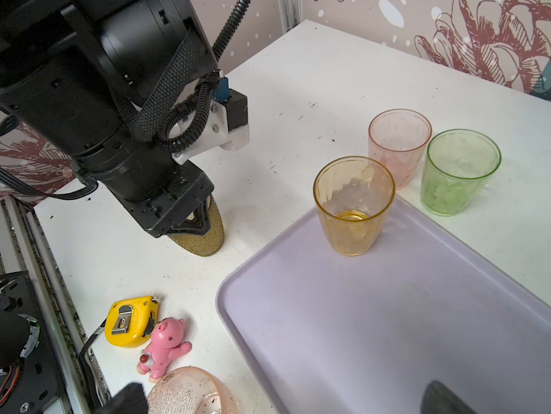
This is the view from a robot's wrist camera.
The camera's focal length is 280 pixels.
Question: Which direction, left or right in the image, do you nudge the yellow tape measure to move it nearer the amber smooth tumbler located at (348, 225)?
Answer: right

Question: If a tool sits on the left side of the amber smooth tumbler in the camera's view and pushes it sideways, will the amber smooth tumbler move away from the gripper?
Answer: yes

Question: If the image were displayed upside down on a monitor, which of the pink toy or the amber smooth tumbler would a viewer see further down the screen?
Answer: the amber smooth tumbler

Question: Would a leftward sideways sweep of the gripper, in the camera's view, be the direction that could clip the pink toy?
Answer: yes

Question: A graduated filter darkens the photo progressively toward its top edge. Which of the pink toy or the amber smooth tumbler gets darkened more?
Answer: the amber smooth tumbler

